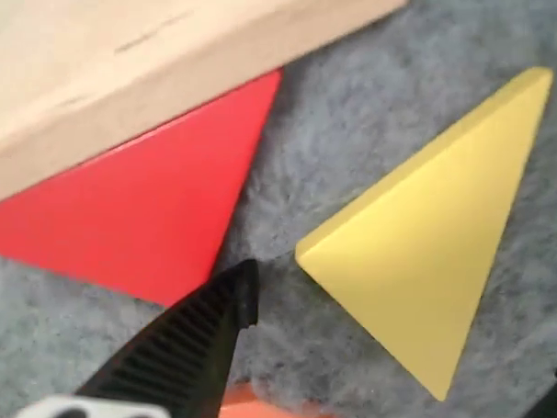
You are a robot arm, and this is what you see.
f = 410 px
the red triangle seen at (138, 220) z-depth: 10.9 cm
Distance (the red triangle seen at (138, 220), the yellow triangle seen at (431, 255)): 7.8 cm
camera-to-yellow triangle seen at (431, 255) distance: 11.0 cm
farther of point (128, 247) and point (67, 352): Point (67, 352)
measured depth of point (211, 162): 10.1 cm
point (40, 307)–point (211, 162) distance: 7.7 cm
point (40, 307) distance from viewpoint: 13.0 cm
